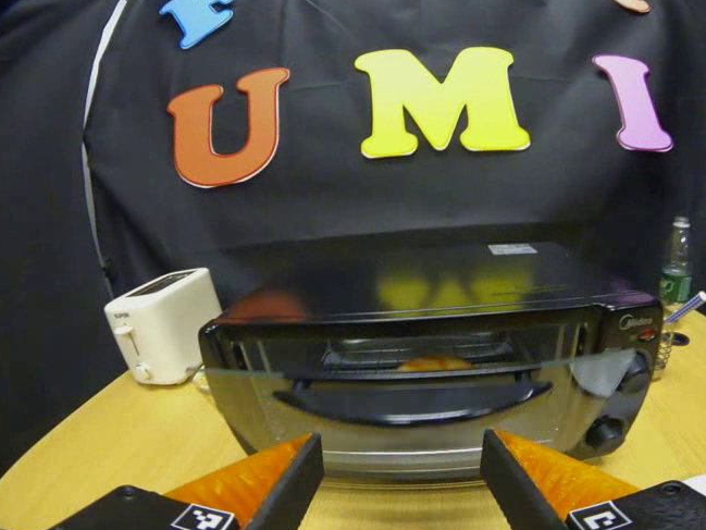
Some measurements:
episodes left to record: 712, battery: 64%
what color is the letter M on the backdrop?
The letter M is yellow.
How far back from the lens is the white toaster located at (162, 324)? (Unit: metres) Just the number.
0.446
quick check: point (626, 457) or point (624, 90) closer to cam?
point (626, 457)
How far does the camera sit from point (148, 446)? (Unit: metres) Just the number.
0.309
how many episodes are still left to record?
712 episodes
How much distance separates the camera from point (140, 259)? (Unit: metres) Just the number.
0.754
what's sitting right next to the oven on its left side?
A toaster is next to the oven on the left.
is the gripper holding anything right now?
No, nothing, the jaws are empty.
